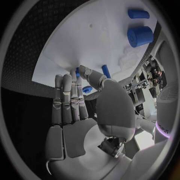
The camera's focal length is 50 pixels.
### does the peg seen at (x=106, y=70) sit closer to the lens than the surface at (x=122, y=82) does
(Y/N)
Y

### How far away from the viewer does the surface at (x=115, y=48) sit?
9.4cm

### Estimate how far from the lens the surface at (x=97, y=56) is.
10.6cm

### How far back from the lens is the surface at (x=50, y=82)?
14.5cm

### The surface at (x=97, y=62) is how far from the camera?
12.3cm

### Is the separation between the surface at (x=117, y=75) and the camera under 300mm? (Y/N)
Y

